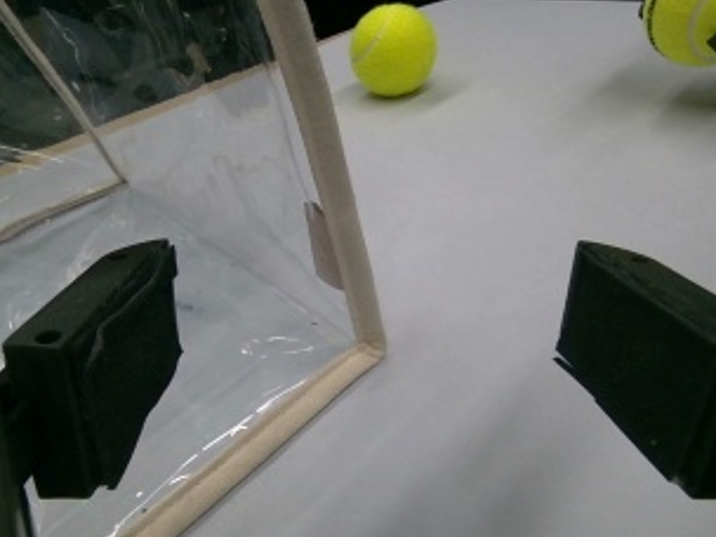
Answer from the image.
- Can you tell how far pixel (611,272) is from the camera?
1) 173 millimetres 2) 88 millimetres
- 2
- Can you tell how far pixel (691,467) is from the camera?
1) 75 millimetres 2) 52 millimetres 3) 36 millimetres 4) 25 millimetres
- 1
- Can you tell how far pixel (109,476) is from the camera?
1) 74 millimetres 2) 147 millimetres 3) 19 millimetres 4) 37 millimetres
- 1
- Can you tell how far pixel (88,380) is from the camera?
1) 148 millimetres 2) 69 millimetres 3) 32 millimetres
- 2
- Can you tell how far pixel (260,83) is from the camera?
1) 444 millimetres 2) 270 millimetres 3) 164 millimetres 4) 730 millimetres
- 3
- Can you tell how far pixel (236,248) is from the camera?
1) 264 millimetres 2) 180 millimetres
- 1
